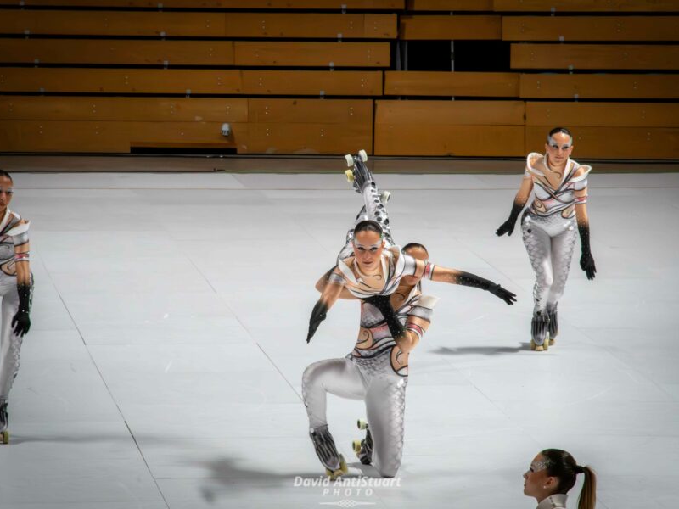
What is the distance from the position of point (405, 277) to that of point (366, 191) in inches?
132

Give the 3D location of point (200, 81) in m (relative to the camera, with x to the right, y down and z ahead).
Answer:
(-1.93, -2.40, 34.04)

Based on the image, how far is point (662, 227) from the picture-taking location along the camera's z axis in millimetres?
25862

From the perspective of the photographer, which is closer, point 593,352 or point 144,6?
point 593,352

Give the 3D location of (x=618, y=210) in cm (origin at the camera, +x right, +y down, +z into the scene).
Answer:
(315, -49, 2760)

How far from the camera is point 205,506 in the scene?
37.7 feet

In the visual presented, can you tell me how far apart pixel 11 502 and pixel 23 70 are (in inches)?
890

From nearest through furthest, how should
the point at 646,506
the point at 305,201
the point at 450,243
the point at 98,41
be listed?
1. the point at 646,506
2. the point at 450,243
3. the point at 305,201
4. the point at 98,41

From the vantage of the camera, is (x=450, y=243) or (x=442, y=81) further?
(x=442, y=81)

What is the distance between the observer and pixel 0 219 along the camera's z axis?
12585 mm

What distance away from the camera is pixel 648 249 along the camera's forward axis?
77.9 ft

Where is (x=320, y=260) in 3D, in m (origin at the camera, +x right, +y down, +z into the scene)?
(-0.17, 0.05, 22.27)

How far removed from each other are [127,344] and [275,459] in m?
4.27

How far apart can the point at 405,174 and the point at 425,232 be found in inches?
295

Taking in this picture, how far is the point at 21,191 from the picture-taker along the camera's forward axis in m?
28.3

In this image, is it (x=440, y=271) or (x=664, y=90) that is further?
(x=664, y=90)

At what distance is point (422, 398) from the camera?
14.9m

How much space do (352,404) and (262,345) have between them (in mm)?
2328

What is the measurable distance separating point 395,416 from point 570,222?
210 inches

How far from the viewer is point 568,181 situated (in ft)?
54.8

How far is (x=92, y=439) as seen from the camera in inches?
520

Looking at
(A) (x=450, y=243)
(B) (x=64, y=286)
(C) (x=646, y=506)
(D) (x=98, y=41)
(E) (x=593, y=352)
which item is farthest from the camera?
(D) (x=98, y=41)

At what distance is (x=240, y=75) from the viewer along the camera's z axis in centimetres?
3416
